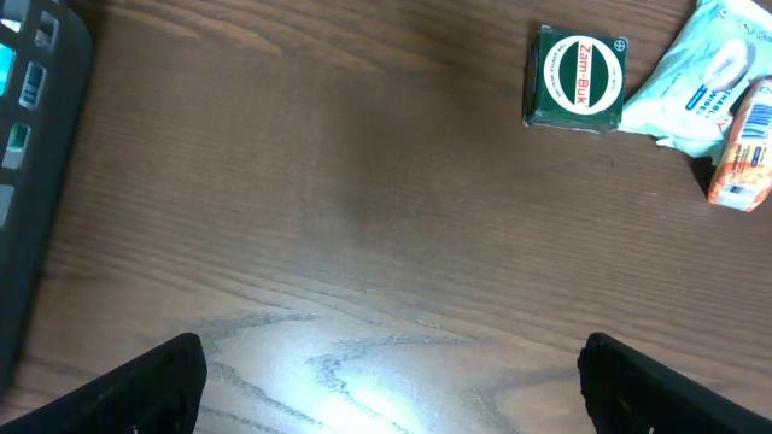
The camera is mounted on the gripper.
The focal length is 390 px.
If you had to point to where the teal wipes pack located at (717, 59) is, would you point right or left of centre?
A. left
B. right
Answer:
B
To get rid of the teal wipes pack with a single half-width crop, which side should I cut away, right or left?
A. left
B. right
Answer:
B
